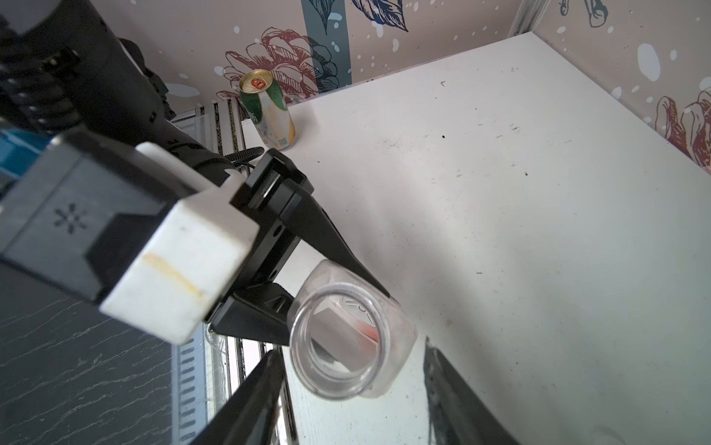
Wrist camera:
[request] Find the depth of the point at (540, 355). Give it in mm. No need to be exact.
[reply] approximately 302 millimeters
[request] farther from camera: the point at (150, 397) or the point at (510, 214)?
[reply] the point at (510, 214)
[request] Along the viewing direction, how far away is the point at (436, 109), in mm? No need to be exact.
[reply] approximately 498 millimeters
[request] Estimate how far the point at (485, 329) lies from the point at (436, 109) in the physical scene. Give it in mm. No need to be exact.
[reply] approximately 380 millimeters
[request] In this picture, how far from the camera is the point at (519, 255), in mm? No need to be exact.
[reply] approximately 358 millimeters
[request] Report the depth value at the point at (569, 241). Give it in mm. No need to be exact.
[reply] approximately 362 millimeters
[request] Tell me if the point at (485, 329) is nearer to the camera than 200 millimeters. True or false?
[reply] false
